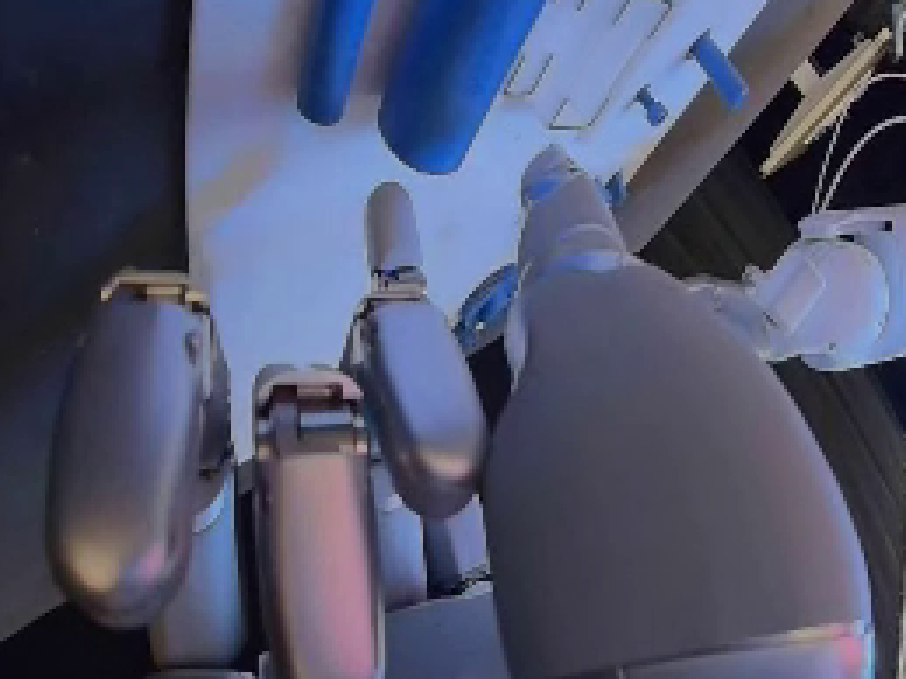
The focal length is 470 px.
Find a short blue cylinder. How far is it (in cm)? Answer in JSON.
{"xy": [477, 1], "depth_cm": 11.1}
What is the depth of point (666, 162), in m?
0.496
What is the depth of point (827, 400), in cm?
179.1
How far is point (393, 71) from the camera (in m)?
0.141
